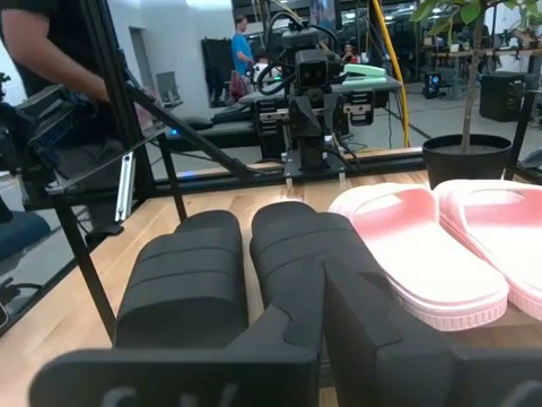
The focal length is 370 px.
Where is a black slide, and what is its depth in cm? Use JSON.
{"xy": [184, 311], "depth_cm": 26.3}
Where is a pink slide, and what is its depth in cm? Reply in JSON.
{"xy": [505, 216], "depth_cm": 34.9}
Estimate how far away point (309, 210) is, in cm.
42.0
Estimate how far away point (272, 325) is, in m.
0.065
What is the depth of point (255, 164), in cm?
89.6
